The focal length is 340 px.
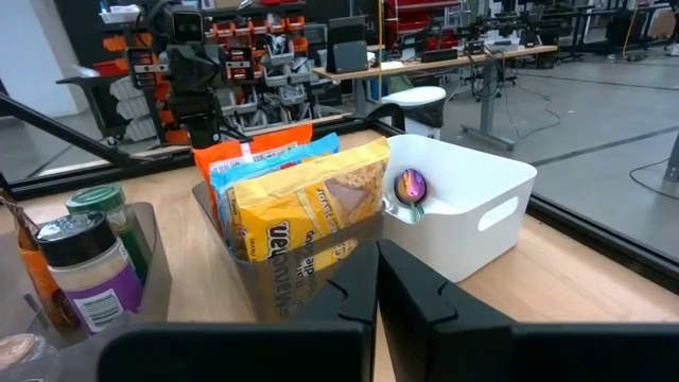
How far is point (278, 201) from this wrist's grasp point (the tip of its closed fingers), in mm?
128

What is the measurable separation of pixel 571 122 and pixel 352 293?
12.974 feet

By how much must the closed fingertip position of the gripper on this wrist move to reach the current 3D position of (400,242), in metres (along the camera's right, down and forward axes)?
(0.047, 0.030, 0.226)

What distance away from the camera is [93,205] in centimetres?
29.3

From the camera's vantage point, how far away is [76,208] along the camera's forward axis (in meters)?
0.29

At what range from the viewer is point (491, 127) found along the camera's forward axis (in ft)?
10.36

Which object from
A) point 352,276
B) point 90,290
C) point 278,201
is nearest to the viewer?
point 352,276

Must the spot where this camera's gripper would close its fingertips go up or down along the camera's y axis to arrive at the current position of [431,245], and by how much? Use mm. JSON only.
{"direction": "down", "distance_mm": 28}

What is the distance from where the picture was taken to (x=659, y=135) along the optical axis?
277.3 centimetres

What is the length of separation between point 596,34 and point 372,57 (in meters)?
4.82

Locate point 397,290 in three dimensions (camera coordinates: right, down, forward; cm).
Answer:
(1.3, 2.2, 7.7)

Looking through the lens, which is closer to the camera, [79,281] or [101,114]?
[79,281]

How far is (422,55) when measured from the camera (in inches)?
99.90

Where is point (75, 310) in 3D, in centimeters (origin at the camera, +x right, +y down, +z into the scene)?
(-20.0, 8.8, 25.5)

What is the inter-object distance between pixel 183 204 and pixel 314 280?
32.7 centimetres

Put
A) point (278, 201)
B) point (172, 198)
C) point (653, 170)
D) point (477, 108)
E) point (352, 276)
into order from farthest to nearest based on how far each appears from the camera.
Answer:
point (477, 108)
point (653, 170)
point (172, 198)
point (278, 201)
point (352, 276)

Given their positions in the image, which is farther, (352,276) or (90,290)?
(90,290)

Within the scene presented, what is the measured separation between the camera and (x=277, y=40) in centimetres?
230.8

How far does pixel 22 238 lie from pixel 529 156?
2.97 m

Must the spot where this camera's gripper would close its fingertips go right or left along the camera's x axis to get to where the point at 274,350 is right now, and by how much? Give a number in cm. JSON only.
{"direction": "left", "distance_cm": 1.7}

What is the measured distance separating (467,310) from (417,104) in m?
2.32

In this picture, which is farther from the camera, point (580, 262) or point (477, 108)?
point (477, 108)

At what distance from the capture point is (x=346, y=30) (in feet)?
7.65

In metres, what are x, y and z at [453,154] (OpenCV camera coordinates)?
(0.137, -0.047, 0.418)

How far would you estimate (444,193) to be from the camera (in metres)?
0.45

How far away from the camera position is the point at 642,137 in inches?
109.65

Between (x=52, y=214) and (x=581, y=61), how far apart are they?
22.100ft
